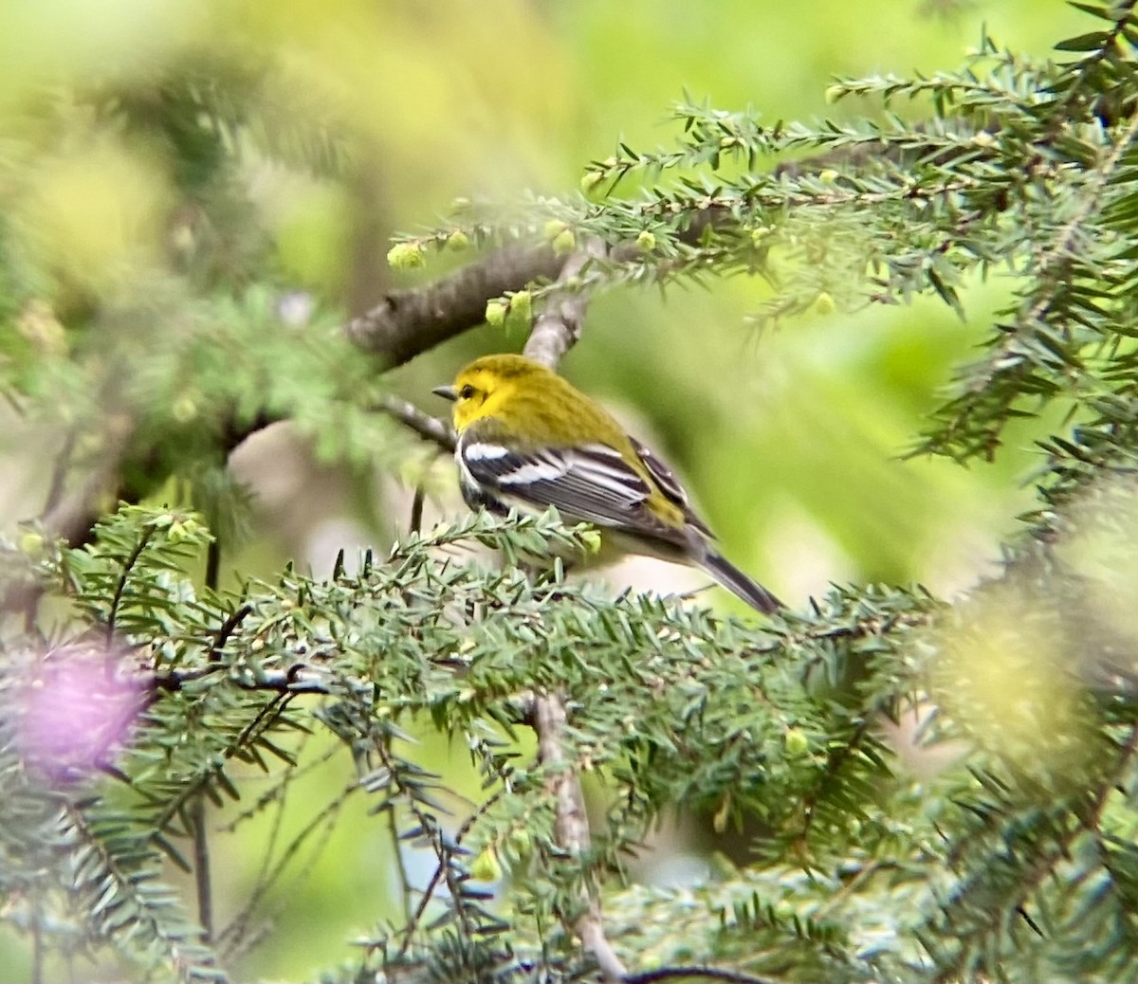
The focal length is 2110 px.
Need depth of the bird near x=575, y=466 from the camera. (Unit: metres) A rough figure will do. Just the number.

0.60

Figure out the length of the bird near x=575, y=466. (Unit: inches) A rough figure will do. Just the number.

4

